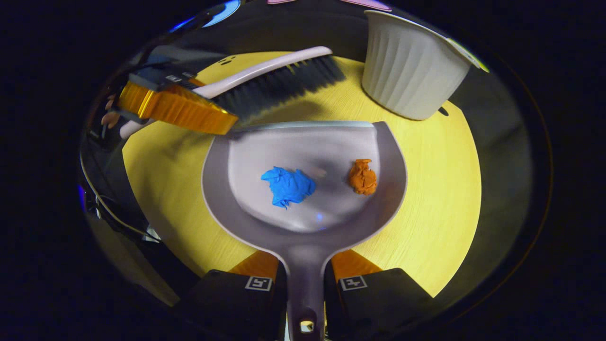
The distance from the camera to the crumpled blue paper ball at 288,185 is 16.3 cm.
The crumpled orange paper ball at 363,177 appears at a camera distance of 15.5 cm.
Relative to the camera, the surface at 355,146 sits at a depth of 17.0 cm.
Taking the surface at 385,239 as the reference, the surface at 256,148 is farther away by 3.8 cm.
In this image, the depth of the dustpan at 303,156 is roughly 17.3 cm.
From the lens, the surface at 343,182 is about 16.5 cm away.
